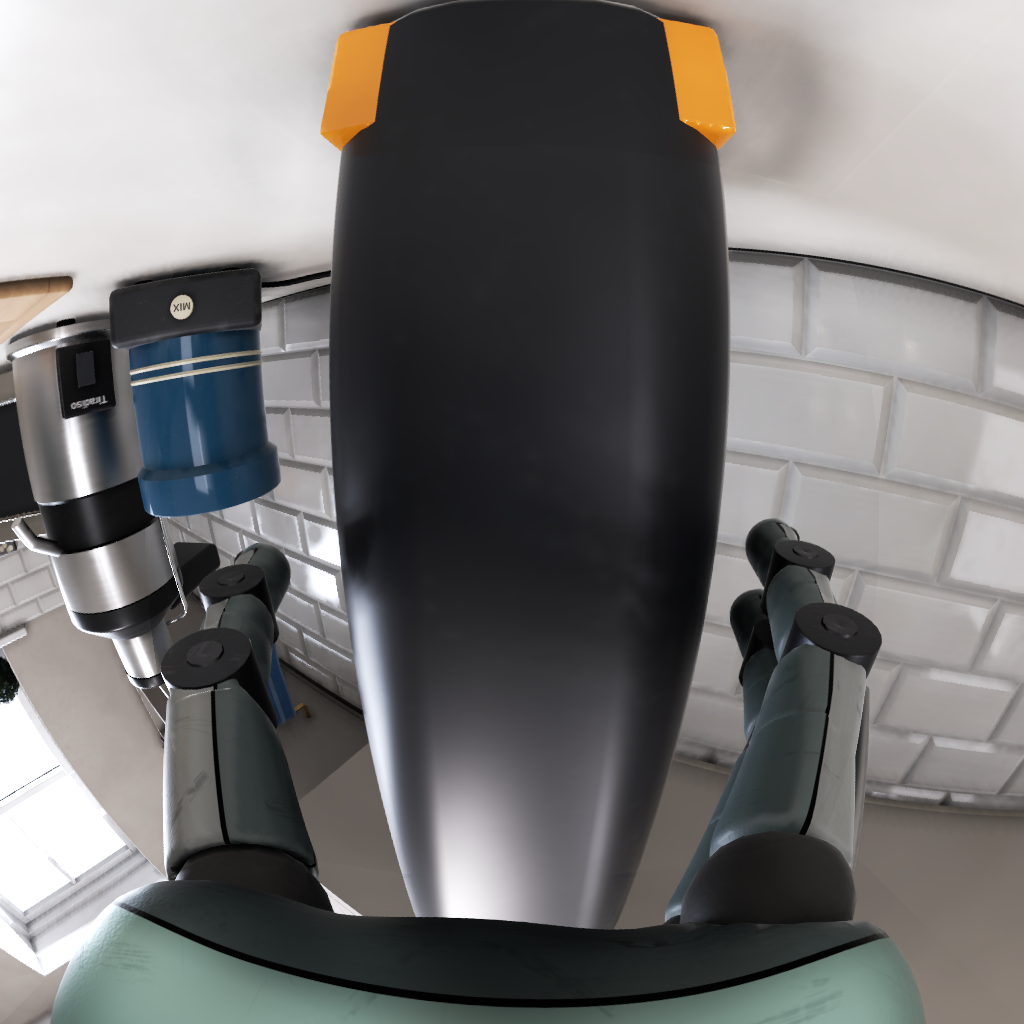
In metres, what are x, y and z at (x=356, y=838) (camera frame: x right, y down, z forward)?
(-0.143, 0.300, 0.340)

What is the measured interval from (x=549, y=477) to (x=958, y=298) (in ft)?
1.20

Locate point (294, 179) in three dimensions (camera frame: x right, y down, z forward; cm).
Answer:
(-9.8, -15.0, 15.7)

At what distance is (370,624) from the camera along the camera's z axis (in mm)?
106

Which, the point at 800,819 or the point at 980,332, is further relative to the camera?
the point at 980,332

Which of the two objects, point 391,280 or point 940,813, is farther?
point 940,813

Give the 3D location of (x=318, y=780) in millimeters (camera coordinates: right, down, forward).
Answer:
(-300, 416, 599)

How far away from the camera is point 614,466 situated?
0.09m

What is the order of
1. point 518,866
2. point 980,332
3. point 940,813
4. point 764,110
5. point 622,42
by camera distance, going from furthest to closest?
point 940,813 → point 980,332 → point 518,866 → point 764,110 → point 622,42

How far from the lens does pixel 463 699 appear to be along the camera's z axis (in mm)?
106

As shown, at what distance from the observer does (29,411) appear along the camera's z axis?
31.4cm

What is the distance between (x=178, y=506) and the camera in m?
0.33

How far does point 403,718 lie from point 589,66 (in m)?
0.15

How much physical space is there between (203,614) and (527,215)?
126.5 centimetres

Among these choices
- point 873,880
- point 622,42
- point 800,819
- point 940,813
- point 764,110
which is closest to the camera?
point 800,819

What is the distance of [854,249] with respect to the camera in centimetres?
20.8

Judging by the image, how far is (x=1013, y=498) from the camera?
213mm

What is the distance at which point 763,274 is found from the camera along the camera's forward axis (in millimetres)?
277

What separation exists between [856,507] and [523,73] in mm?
357

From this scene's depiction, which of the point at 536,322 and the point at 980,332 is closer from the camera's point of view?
the point at 536,322

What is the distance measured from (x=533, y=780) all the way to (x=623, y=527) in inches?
3.03

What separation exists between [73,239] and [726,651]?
0.56m

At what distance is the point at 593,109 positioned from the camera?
0.210ft
